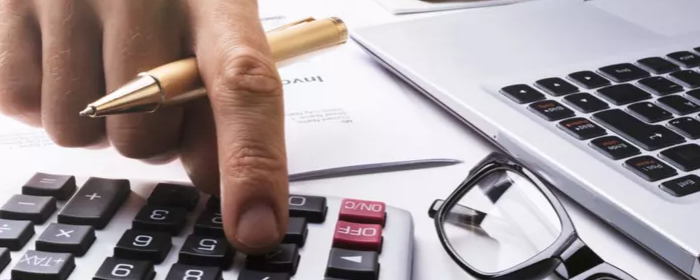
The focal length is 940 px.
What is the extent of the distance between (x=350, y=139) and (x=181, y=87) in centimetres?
10

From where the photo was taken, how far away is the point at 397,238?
12.9 inches

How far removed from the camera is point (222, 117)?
339mm

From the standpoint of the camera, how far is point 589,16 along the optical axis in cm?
53

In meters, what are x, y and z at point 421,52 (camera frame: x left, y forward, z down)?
(-0.04, 0.48, -0.05)

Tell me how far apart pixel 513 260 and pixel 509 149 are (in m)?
0.07

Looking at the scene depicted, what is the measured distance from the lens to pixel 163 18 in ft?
1.30

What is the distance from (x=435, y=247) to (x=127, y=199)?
11 centimetres

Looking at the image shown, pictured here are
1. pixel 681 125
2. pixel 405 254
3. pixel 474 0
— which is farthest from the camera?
pixel 474 0

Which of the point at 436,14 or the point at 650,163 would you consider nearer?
the point at 650,163

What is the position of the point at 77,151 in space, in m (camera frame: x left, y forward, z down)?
(0.12, 0.42, 0.00)

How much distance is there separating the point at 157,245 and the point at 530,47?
245 mm

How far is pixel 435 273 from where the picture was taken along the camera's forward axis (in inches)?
13.2

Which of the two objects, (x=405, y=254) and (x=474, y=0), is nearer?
(x=405, y=254)

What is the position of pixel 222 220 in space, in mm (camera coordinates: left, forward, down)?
(44, 322, 27)

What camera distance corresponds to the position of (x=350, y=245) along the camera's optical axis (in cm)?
32

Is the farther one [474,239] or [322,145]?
[322,145]

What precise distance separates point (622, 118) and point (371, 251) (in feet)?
0.47

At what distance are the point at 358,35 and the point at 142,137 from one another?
6.5 inches

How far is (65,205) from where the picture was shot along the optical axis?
33 centimetres

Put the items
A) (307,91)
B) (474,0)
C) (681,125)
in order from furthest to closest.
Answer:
(474,0), (307,91), (681,125)

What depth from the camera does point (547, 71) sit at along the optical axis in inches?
17.6

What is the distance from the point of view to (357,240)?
1.05 feet
